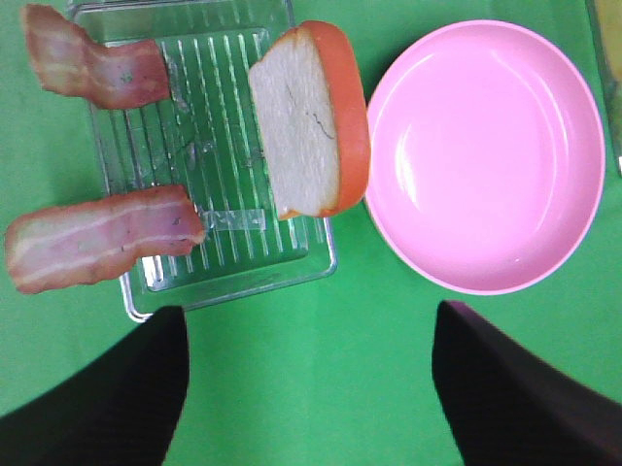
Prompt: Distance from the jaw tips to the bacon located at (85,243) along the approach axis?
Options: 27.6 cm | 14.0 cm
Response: 14.0 cm

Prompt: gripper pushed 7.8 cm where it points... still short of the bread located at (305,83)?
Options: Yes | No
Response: Yes

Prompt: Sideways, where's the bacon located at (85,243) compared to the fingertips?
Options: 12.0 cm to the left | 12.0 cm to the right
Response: 12.0 cm to the left

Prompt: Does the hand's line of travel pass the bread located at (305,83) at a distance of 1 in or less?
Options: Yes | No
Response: No

